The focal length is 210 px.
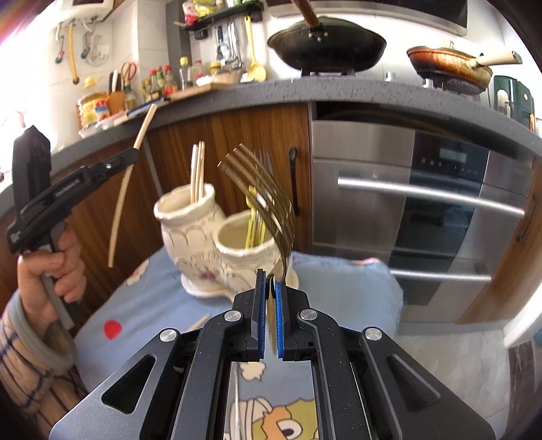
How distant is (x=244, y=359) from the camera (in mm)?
67

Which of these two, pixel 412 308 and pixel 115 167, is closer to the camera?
pixel 115 167

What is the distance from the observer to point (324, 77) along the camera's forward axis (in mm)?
273

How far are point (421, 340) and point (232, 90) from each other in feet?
3.242

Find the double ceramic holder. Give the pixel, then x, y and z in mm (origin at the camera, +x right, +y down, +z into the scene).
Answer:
(203, 244), at (-79, 24, 233)

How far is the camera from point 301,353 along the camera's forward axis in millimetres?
66

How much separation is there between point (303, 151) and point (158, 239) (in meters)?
0.523

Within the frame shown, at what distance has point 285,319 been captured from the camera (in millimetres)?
77

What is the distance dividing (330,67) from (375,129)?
0.287 meters

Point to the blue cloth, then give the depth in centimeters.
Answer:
[339,288], 28.2 centimeters

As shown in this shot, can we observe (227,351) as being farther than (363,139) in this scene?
No

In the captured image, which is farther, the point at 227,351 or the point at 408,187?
the point at 408,187

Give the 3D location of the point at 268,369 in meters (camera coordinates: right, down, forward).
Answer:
(-0.003, 0.168, 0.198)

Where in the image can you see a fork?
[260, 190]

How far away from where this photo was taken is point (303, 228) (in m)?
0.491

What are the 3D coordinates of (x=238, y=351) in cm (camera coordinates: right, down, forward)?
(-1.2, 4.7, 6.6)

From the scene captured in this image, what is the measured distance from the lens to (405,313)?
532mm

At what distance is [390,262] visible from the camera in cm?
45.5

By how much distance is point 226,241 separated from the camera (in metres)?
0.248

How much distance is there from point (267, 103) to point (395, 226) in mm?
365
